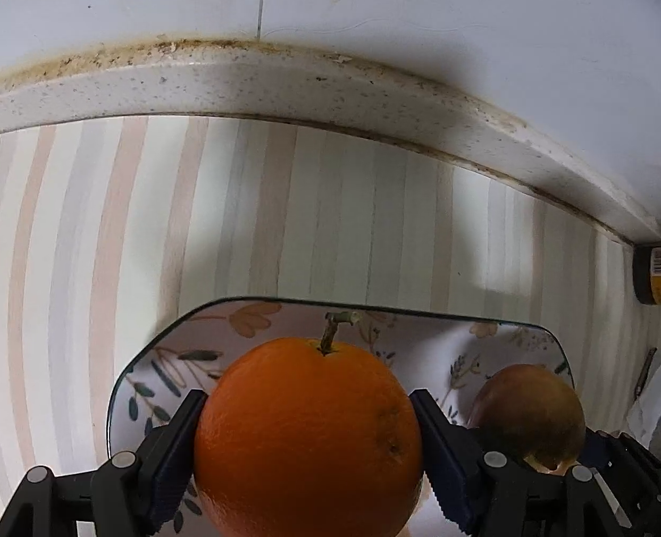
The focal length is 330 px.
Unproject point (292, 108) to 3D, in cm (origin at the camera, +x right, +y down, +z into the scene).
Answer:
(-1.8, -8.1, 15.1)

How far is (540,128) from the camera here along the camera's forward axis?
0.15 metres

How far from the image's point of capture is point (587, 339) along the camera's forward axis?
182 millimetres

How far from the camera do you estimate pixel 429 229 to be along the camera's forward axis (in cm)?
16.0

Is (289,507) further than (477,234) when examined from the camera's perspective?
No

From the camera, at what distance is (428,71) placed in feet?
0.42

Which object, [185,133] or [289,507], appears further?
[185,133]

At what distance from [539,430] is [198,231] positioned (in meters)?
0.17

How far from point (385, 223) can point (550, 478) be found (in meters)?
0.13

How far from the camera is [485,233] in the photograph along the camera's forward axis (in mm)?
168

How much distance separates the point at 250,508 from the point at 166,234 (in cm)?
11.6

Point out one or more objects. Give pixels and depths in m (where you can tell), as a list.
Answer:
- wall ledge [252, 84]: 0.145 m
- striped counter [39, 265]: 0.116 m
- apple [526, 413]
- floral oval plate [507, 339]: 0.148 m
- large orange [308, 451]: 0.067 m

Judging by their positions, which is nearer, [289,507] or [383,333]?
[289,507]

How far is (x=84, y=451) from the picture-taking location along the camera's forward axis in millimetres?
112

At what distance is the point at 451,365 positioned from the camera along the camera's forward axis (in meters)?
0.14

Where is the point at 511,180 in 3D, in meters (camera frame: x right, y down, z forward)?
(0.112, -0.057, 0.176)

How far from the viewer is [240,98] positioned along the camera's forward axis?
5.71 inches
